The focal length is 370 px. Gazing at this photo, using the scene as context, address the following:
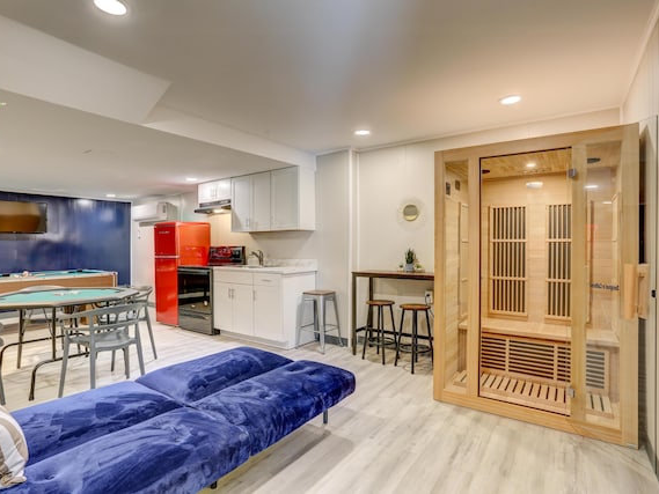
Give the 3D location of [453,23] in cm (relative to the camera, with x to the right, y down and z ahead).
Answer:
(69, -124, 207)

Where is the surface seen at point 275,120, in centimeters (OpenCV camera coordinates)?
(-54, -125, 365)

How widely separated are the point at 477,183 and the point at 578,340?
4.29 ft

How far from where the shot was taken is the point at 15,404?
2959mm

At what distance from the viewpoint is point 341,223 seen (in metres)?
4.76

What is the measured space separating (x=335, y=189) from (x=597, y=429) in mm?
3515

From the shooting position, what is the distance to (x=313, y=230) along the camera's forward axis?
16.5 ft

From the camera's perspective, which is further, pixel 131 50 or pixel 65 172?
pixel 65 172

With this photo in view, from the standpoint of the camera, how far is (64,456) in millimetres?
1428

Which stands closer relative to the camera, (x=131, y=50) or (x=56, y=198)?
(x=131, y=50)

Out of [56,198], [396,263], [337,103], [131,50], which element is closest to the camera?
[131,50]

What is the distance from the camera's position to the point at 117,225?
324 inches

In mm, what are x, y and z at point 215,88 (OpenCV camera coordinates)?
(-883, -1232, 2854)

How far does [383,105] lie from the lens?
3.27 metres

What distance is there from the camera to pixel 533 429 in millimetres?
2590

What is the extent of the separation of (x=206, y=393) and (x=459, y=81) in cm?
279

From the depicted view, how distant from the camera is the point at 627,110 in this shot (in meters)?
3.05

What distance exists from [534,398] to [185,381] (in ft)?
8.74

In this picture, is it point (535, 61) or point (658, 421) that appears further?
point (535, 61)

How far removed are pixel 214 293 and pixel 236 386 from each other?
3.27 metres

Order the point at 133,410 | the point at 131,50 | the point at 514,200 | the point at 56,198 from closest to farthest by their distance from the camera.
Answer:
the point at 133,410, the point at 131,50, the point at 514,200, the point at 56,198

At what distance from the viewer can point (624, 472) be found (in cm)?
210

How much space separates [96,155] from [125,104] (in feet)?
5.64
